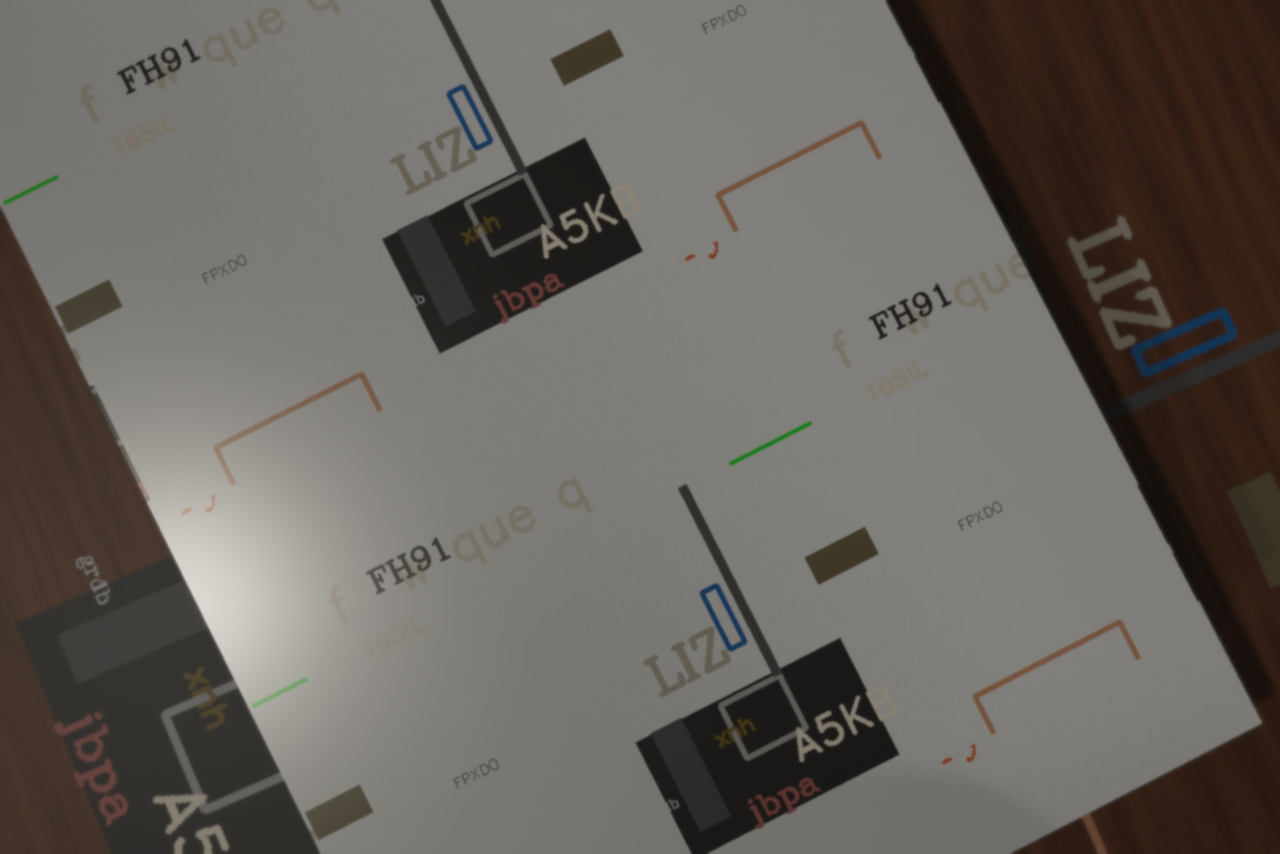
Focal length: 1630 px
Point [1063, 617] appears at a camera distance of 29.3 cm.
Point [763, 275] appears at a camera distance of 29.5 cm.
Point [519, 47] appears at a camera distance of 29.7 cm.
